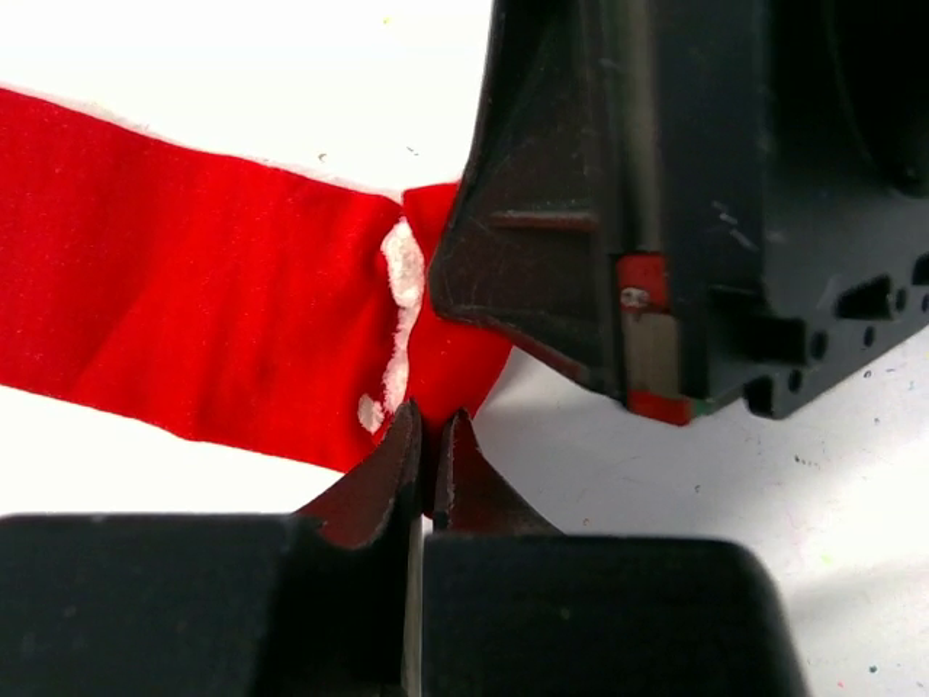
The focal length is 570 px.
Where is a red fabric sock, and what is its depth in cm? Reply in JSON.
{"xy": [195, 294], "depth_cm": 16.2}
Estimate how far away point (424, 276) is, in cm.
15.9
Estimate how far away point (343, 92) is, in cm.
16.4
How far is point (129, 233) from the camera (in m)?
0.163
